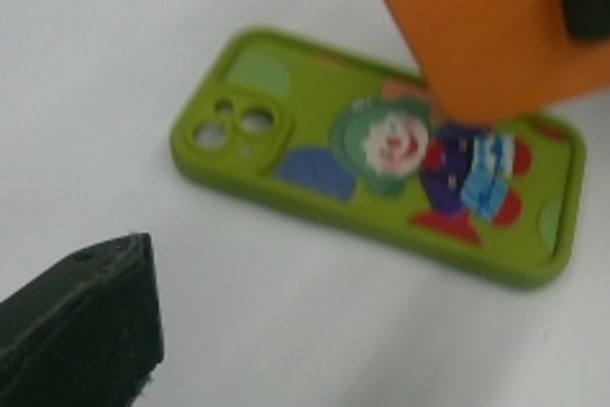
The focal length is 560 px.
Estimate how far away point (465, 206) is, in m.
0.200
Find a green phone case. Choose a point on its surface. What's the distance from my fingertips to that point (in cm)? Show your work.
Where the fingertips would meet: at (432, 249), depth ≈ 11.2 cm
Green phone case: at (311, 131), depth ≈ 21.0 cm
Ahead = object depth − fingertip depth = 21.0 − 11.2 = 9.8 cm
Right of the fingertips ≈ -3.6 cm
Down from the fingertips ≈ -3.9 cm
Total distance = √(ahead² + right² + down²) = √(9.8² + (-3.6)² + (-3.9)²) = 11.1 cm
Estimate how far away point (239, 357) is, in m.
0.176
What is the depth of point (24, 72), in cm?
22.3
